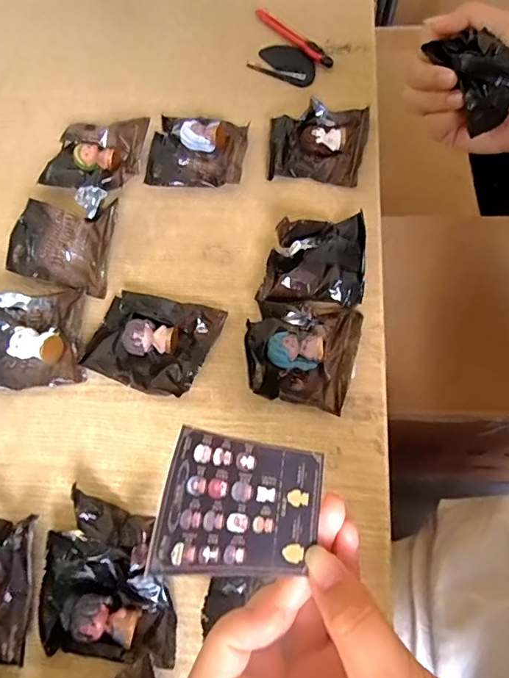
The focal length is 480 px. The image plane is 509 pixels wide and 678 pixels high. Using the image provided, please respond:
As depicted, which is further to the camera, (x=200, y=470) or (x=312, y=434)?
(x=312, y=434)

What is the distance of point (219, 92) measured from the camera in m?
0.482

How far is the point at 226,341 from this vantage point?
0.373 metres

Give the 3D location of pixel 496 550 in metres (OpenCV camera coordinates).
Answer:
(0.208, 0.180, 0.417)

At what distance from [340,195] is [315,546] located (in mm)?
310

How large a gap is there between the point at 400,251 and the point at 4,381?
1.265 feet

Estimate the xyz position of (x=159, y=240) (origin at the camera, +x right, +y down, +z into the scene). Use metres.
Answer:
(-0.082, -0.087, 0.414)

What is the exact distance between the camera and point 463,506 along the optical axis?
18.41 inches

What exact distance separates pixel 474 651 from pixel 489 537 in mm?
87

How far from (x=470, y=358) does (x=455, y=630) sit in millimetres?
246

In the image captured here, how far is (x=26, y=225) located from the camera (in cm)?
40.0

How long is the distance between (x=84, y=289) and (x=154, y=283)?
2.25 inches

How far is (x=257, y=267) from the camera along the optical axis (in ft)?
1.289

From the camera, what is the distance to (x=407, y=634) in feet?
1.345

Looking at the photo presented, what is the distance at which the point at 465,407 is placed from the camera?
19.55 inches

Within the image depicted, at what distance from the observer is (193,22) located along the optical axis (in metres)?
0.529

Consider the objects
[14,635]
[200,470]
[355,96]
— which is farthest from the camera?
[355,96]

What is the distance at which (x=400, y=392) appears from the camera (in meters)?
0.504

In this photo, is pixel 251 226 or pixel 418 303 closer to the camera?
pixel 251 226

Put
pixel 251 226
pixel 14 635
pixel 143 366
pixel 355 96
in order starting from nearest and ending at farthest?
pixel 14 635
pixel 143 366
pixel 251 226
pixel 355 96

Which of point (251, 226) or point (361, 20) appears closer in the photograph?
point (251, 226)

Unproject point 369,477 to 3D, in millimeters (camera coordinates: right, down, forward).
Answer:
(78, 92, 328)

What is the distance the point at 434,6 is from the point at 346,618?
130.6 centimetres
